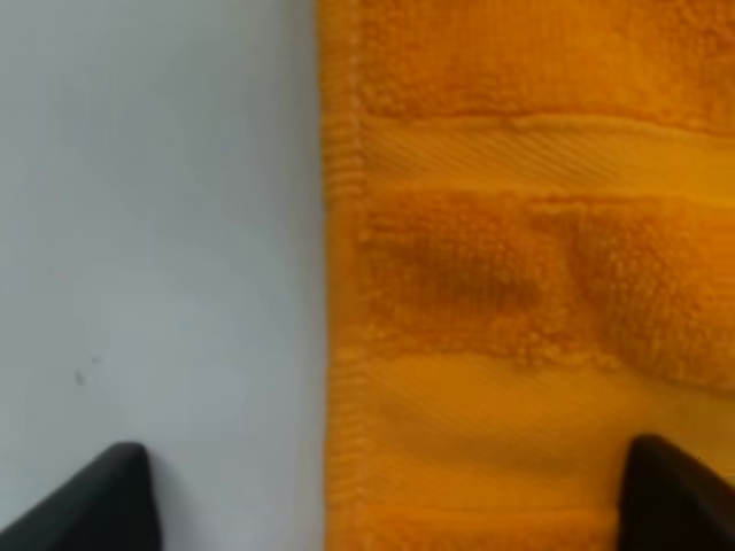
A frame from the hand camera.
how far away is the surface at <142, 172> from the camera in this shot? ~0.108 m
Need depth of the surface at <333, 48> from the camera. ~0.101 m
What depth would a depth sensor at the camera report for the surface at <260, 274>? ~0.112 m
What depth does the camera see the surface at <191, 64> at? ~0.103 m
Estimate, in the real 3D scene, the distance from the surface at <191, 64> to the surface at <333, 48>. ~0.021 m
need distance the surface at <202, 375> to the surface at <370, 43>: ~0.060 m
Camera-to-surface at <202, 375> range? ~0.118 m
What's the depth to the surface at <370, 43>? ~0.100 m
